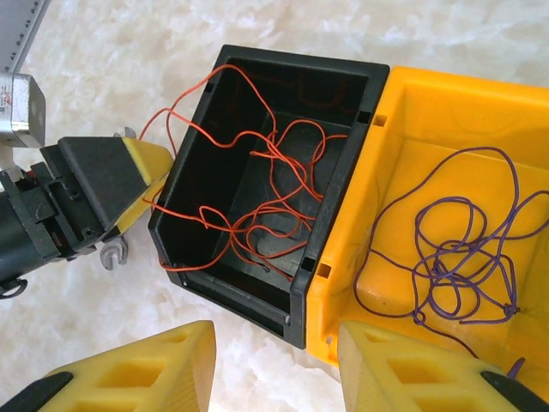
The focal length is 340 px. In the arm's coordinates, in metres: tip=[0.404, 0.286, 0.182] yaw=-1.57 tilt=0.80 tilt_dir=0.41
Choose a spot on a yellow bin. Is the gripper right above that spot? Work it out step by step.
Yellow bin: at (447, 103)
Spot straight below the gripper: (360, 315)
Gap right in the image ≈ 0.065 m
Gap up in the image ≈ 0.118 m
Image right, in the arm's axes = (cos(yaw), sin(yaw)) = (cos(-1.57), sin(-1.57)) = (0.001, -1.000)
Image up, in the arm's axes = (-sin(yaw), cos(yaw)) = (1.000, 0.001)
Move = gap right * image right + gap up * image up = 0.065 * (0.001, -1.000) + 0.118 * (1.000, 0.001) = (0.118, -0.065) m
Goal = tip + move = (0.404, 0.286) + (0.118, -0.065) = (0.522, 0.221) m
Distance to move = sqrt(0.118^2 + (-0.065)^2) = 0.135 m
Lined up (within 0.02 m)? 0.135 >= 0.02, so no
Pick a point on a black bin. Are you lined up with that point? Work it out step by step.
Black bin: at (339, 193)
Spot straight below the gripper: (360, 315)
Gap right in the image ≈ 0.003 m
Gap up in the image ≈ 0.067 m
Image right, in the arm's axes = (cos(yaw), sin(yaw)) = (cos(-1.57), sin(-1.57)) = (0.001, -1.000)
Image up, in the arm's axes = (-sin(yaw), cos(yaw)) = (1.000, 0.001)
Move = gap right * image right + gap up * image up = 0.003 * (0.001, -1.000) + 0.067 * (1.000, 0.001) = (0.067, -0.003) m
Goal = tip + move = (0.404, 0.286) + (0.067, -0.003) = (0.471, 0.283) m
Distance to move = sqrt(0.067^2 + (-0.003)^2) = 0.067 m
Lined up (within 0.02 m)? 0.067 >= 0.02, so no
